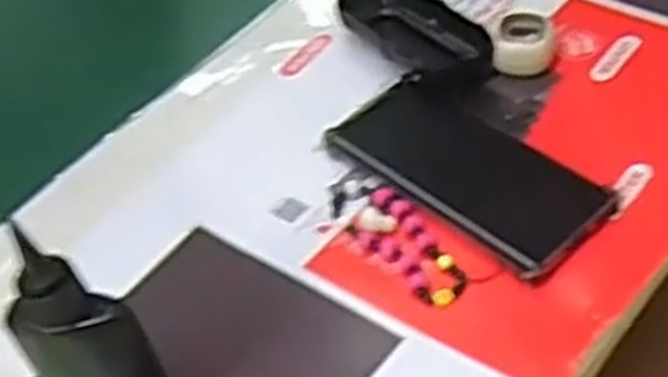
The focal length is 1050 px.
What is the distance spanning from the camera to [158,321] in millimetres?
562

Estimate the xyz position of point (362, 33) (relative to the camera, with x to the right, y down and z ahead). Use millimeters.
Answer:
(19, -100, 687)

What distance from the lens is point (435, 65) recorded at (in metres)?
0.664

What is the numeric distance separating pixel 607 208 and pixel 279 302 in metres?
0.186

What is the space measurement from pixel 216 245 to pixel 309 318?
2.94 inches

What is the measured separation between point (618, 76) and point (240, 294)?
0.887ft

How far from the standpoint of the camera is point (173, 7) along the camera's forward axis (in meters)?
1.051

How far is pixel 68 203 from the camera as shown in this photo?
0.665 metres

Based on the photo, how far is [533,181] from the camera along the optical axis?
58.5 cm

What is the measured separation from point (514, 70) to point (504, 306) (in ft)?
0.607

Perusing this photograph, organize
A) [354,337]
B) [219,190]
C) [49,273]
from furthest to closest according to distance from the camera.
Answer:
[219,190]
[354,337]
[49,273]

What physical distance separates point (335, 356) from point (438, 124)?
0.173 meters

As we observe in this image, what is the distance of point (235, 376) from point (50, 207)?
0.197 meters

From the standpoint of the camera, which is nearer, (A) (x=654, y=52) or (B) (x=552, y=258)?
(B) (x=552, y=258)

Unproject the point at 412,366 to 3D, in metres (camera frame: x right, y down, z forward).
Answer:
(0.039, 0.089, 0.519)

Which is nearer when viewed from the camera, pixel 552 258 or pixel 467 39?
pixel 552 258

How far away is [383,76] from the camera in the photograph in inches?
26.29

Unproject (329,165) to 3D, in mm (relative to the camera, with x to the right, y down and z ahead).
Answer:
(-2, -14, 629)

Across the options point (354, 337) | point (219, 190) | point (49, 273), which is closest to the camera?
point (49, 273)

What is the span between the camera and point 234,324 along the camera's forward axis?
21.86 inches

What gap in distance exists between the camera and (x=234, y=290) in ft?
1.866

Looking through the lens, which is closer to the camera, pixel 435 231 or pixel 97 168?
pixel 435 231

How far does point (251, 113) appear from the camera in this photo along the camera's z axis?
0.680 meters
